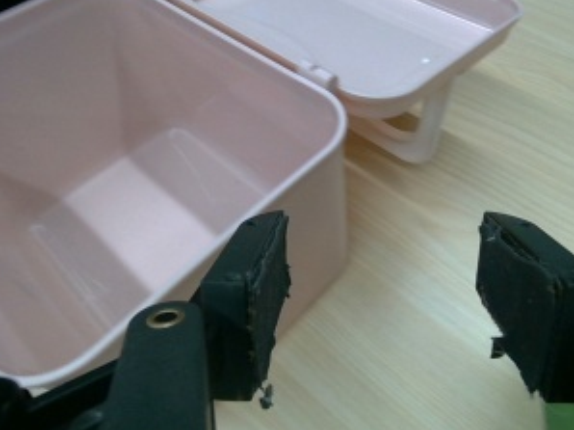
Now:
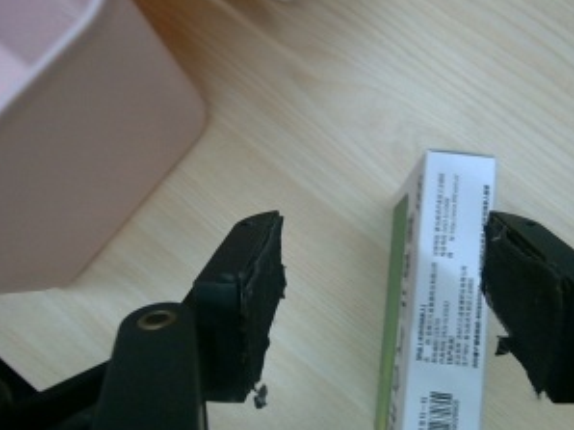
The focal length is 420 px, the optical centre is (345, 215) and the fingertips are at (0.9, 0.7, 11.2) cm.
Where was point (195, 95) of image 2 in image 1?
[346, 235]
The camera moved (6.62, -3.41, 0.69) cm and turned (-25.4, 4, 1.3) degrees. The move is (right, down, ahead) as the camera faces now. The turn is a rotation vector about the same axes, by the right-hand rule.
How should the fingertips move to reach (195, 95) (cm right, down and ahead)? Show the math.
Match in image 1: (346, 235)
Lens distortion: small
Corrected for the turn = (346, 235) rotated by (25.4, -4, -1.3) degrees = (313, 40)
Parallax in x = 313 - 195 = 118 px
Pixels from centre = 313 - 345 = -32 px
Depth = (focal length · move right - pixels from centre · move ahead) / parallax = (420 · 6.62 - (-32) · 0.69) / 118 = (2780.4 - (-22.08)) / 118 = 2802.48 / 118 = 23.7 cm
Right of the camera = (x - centre x) · depth / focal length = (195 - 345) · 23.7 / 420 = -8.5 cm
Down from the camera = (y - centre y) · depth / focal length = (95 - 215) · 23.7 / 420 = -6.8 cm
Offset = (right, down, depth) - fingertips = (-8.5, -6.8, 23.7) - (0.9, 0.7, 11.2) = (-9.4, -7.5, 12.5) cm
Between the fingers? no
